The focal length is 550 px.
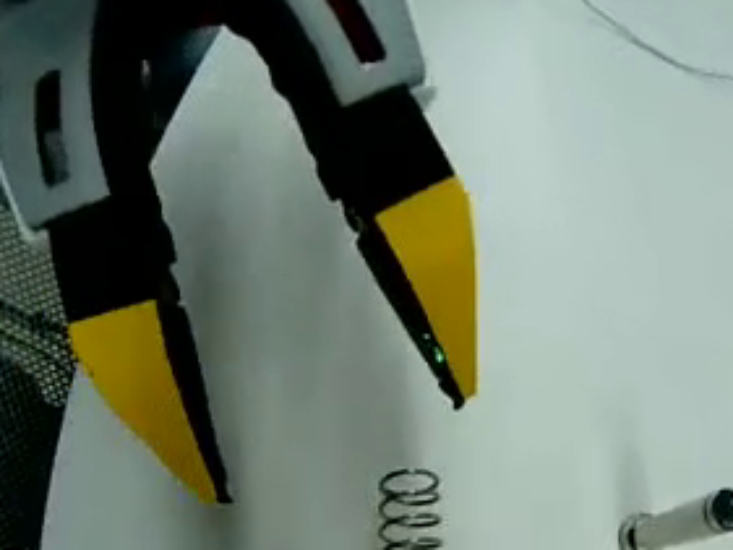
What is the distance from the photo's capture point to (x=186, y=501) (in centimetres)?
17.3

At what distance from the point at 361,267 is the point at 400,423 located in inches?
2.59

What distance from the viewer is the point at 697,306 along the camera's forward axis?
0.201 metres

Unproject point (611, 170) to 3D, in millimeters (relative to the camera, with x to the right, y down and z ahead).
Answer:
(114, -54, 242)

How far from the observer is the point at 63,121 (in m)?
0.103

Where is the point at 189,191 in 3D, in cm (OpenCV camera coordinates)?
(-8.3, -4.1, 25.0)

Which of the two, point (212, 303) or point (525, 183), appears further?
point (525, 183)

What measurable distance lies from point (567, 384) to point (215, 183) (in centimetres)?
17.7

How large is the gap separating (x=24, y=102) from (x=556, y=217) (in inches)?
7.92

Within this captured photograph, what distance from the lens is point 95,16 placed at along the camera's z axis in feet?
0.338

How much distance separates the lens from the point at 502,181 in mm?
240

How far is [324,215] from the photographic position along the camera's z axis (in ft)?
0.769

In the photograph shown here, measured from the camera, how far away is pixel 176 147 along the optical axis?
26.9 centimetres

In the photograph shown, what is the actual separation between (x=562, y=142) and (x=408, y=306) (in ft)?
0.572

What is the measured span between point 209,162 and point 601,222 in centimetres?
18.3

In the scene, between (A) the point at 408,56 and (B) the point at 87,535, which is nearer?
(A) the point at 408,56

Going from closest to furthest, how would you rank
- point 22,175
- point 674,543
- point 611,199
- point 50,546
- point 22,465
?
point 22,175 → point 674,543 → point 50,546 → point 611,199 → point 22,465

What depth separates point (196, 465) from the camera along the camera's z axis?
107mm

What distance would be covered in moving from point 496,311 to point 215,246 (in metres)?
0.120

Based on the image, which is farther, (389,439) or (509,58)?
(509,58)

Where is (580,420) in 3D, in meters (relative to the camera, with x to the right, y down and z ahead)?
(0.075, 0.050, 0.178)

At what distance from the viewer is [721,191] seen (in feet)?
0.772

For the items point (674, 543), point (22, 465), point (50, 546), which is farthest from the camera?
point (22, 465)
